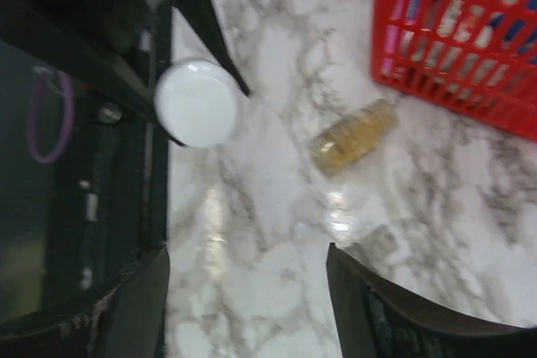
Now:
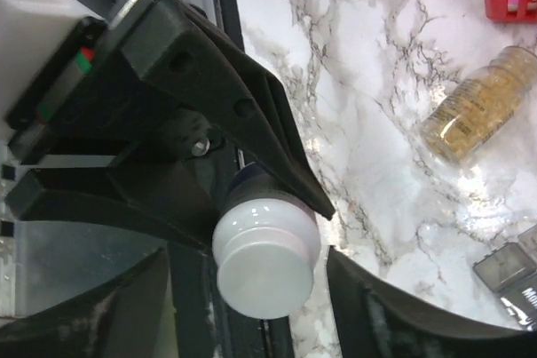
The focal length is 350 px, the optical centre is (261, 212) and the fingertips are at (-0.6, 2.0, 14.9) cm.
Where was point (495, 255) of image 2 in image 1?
[344, 250]
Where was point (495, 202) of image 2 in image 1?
[352, 213]
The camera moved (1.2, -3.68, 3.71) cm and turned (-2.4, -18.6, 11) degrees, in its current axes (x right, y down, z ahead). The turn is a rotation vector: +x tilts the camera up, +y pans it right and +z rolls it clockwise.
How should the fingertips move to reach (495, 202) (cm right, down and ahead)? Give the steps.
In image 1: (352, 213)
Lens distortion: small
Corrected for the turn = (352, 213) rotated by (2.4, 18.6, -11) degrees = (486, 165)
Disparity in y = 165 - 202 = -37 px
Pixels from centre = 165 - 212 = -47 px
Depth = (focal length · move down - pixels from centre · move ahead) / disparity = (350 · (-3.68) - (-47) · 3.71) / (-37) = (-1288 - (-174.37)) / (-37) = -1113.63 / (-37) = 30.1 cm
Right of the camera ≈ 20.5 cm
Down from the camera ≈ -0.8 cm
From the fingertips = (right, down, depth) - fingertips = (20.5, -0.8, 30.1) - (-0.6, 2.0, 14.9) = (21.1, -2.8, 15.2) cm
If I closed now, would that point be between the fingertips? no
